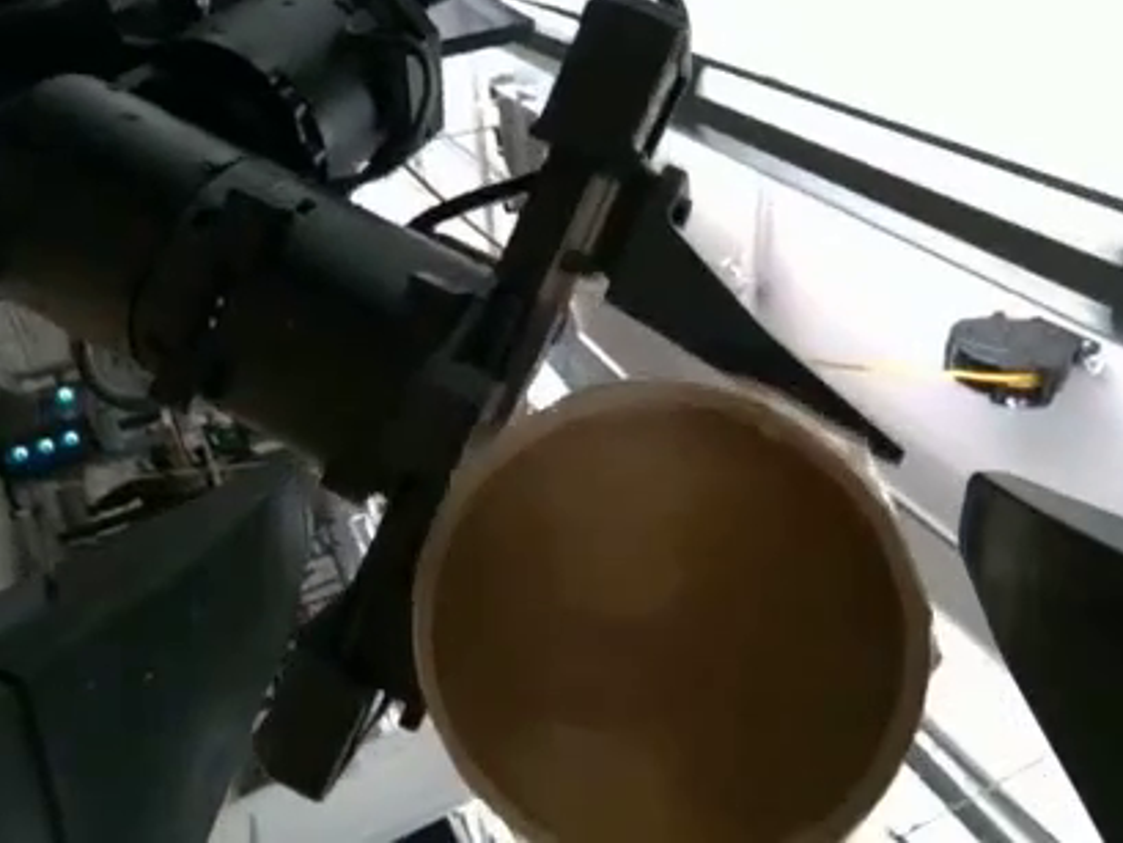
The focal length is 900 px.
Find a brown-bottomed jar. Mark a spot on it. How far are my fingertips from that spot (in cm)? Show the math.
Where the fingertips would meet: at (647, 506), depth ≈ 10.9 cm
Brown-bottomed jar: at (657, 594), depth ≈ 10.5 cm
Ahead = object depth - fingertip depth = 10.5 - 10.9 = -0.4 cm
Right of the fingertips ≈ 0.1 cm
Down from the fingertips ≈ 1.0 cm
Distance = √(ahead² + right² + down²) = √((-0.4)² + 0.1² + 1.0²) = 1.1 cm
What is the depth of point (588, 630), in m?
0.106
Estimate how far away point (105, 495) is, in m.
4.865
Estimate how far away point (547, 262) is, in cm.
18.1
